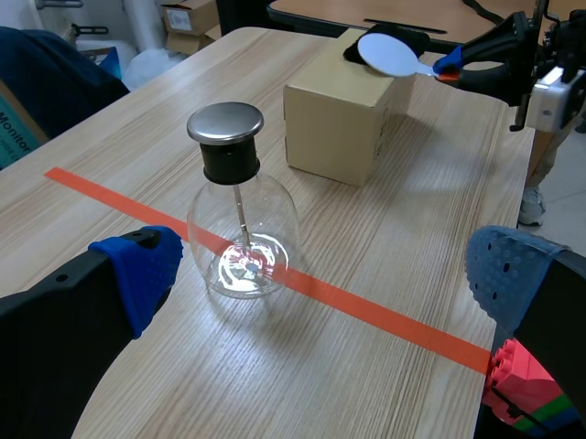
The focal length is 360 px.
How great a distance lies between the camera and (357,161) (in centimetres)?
39.0

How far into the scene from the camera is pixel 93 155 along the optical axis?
1.539ft

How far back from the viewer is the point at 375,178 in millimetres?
422

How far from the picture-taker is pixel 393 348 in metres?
0.284

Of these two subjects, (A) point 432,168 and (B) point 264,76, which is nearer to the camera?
(A) point 432,168

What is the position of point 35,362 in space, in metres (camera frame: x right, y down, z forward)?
(-0.046, 0.024, 0.063)

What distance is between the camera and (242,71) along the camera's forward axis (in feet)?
2.007

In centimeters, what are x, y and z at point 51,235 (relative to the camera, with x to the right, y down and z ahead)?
(-25.7, 0.9, 37.5)

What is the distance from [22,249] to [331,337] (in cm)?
32.5

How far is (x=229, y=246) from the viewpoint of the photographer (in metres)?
0.277

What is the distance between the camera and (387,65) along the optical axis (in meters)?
0.372

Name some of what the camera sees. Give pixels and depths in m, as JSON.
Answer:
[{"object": "flask", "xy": [240, 220], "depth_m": 0.270}]

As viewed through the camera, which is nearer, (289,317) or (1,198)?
(289,317)

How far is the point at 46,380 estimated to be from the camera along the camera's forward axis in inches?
2.59

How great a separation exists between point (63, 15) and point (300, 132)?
221.0 cm

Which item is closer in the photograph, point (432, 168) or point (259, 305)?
point (259, 305)

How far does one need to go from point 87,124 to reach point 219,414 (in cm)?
45.8

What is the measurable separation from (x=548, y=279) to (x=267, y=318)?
0.814 feet
